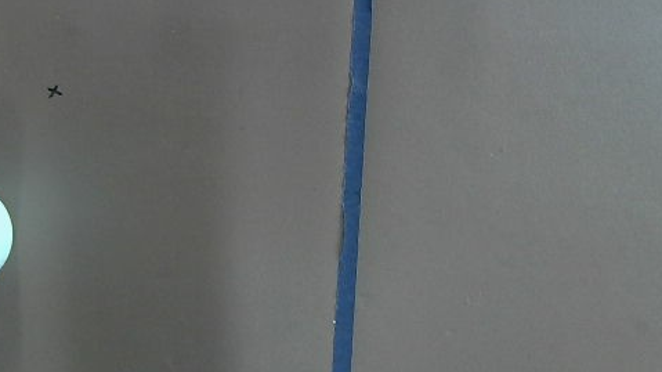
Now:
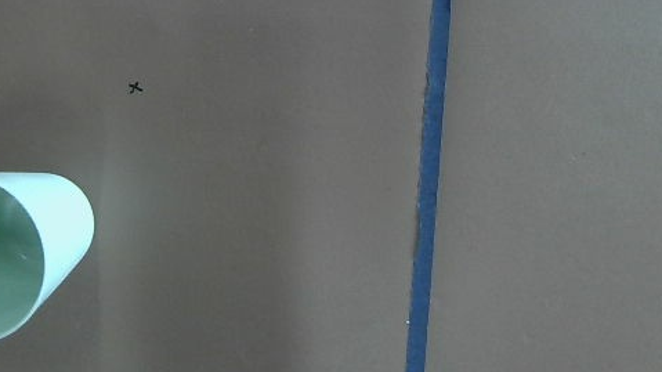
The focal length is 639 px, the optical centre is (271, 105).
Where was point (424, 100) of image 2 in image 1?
[348, 100]
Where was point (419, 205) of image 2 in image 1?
[344, 205]
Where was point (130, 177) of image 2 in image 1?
[50, 183]
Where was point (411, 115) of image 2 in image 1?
[334, 115]
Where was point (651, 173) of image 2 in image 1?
[566, 168]
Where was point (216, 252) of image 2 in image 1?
[140, 258]
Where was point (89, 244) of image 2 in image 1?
[8, 252]
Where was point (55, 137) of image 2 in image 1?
out of view
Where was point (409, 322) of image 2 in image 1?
[336, 322]
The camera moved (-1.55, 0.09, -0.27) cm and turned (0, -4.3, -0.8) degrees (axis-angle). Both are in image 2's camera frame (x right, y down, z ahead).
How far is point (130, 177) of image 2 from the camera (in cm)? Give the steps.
Match in image 1: (50, 183)
Lens distortion: small
With the camera's turn undone = (50, 183) rotated by (0, 4.3, 0.8) degrees = (101, 179)
Shift in x = 101 - 130 = -29 px
Pixels from centre = 101 - 271 = -170 px
Depth = (focal length × move right - pixels from centre × move ahead) / shift = (639 × (-1.55) - (-170) × (-0.27)) / (-29) = (-990.45 - 45.9) / (-29) = -1036.35 / (-29) = 35.7 cm
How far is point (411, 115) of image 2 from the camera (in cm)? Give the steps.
Match in image 1: (334, 115)
Lens distortion: small
With the camera's turn undone = (334, 115) rotated by (0, 4.3, 0.8) degrees = (383, 116)
Shift in x = 383 - 411 = -28 px
Pixels from centre = 383 - 271 = 112 px
Depth = (focal length × move right - pixels from centre × move ahead) / shift = (639 × (-1.55) - 112 × (-0.27)) / (-28) = (-990.45 - (-30.24)) / (-28) = -960.21 / (-28) = 34.3 cm
